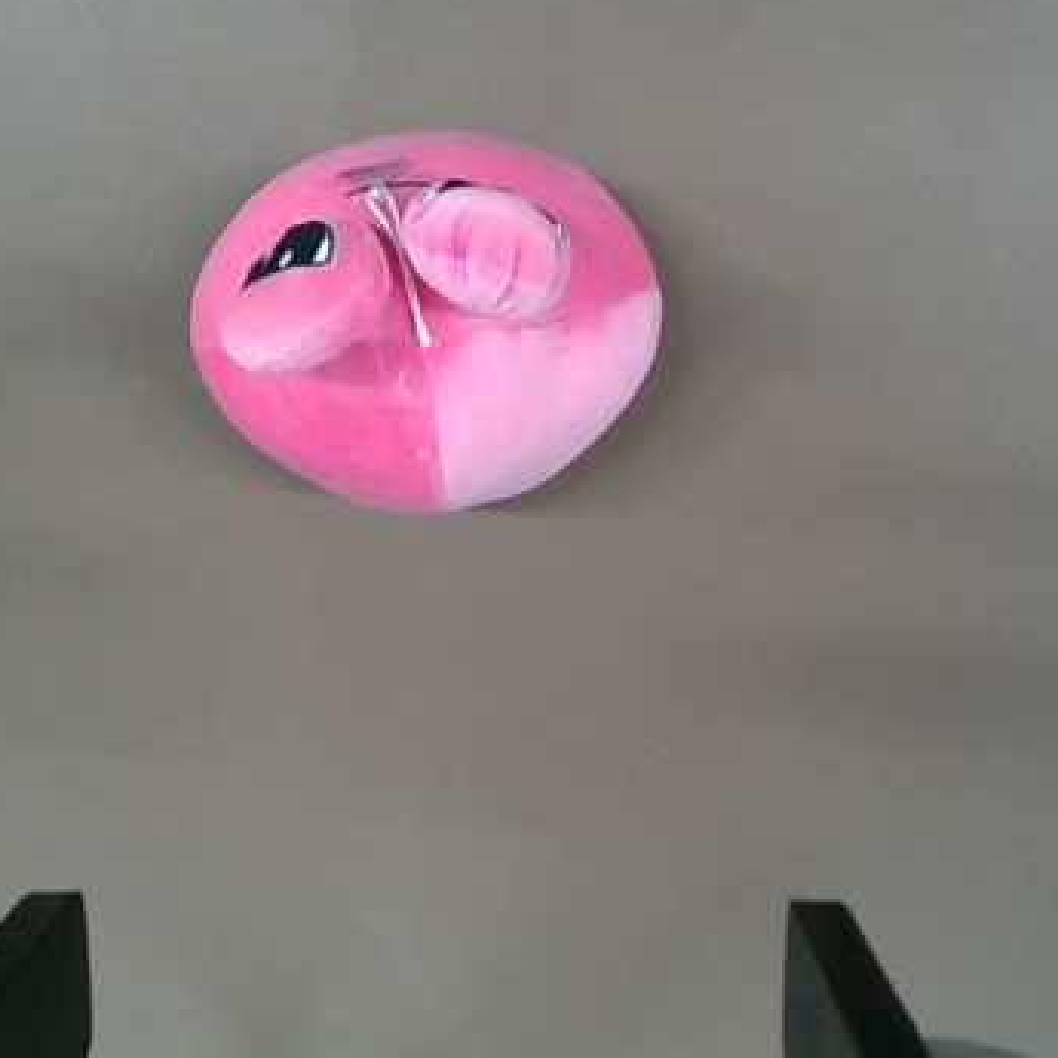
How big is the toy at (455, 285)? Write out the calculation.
True size ≈ 16.3 cm
Endpoints: (280, 461), (575, 166)
Size in pixels = √((575 - 280)² + (461 - 166)²) = 417 px
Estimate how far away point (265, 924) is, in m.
0.653
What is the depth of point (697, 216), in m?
0.538
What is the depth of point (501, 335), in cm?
41.6
